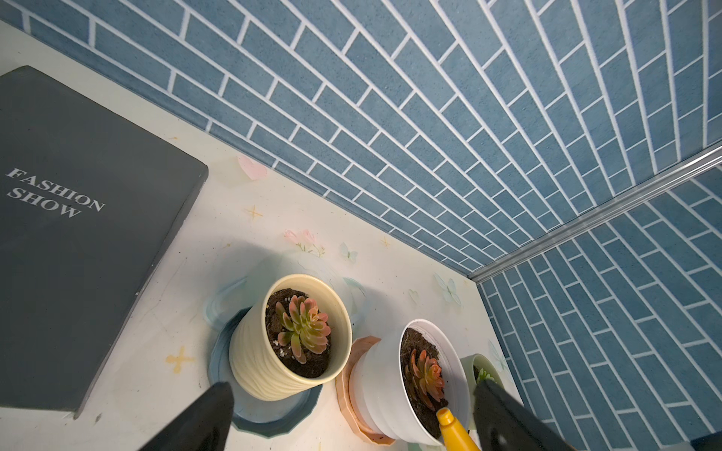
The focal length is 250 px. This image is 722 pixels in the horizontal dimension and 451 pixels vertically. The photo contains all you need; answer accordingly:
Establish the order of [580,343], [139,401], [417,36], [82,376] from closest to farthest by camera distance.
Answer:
[82,376] < [139,401] < [417,36] < [580,343]

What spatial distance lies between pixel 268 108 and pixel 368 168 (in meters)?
0.217

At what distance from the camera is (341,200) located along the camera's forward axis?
23.65 inches

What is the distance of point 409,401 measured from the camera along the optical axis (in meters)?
0.280

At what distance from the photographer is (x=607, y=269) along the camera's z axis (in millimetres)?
672

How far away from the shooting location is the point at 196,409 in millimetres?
72

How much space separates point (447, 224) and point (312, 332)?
21.51 inches

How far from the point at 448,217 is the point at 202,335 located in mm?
592

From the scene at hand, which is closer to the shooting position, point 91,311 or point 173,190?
point 91,311

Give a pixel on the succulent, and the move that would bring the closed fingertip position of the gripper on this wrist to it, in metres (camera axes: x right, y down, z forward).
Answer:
(302, 327), offset (-0.052, 0.033, 0.157)

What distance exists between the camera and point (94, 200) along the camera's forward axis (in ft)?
0.810

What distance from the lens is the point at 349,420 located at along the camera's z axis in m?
0.332

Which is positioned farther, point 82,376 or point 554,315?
point 554,315

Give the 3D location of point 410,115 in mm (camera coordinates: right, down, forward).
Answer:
(101, -208, 457)

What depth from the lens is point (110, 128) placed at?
0.958 ft

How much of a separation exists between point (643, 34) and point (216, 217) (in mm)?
686

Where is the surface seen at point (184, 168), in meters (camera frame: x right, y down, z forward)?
(-0.219, -0.085, 0.327)

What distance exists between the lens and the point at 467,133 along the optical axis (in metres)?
0.489
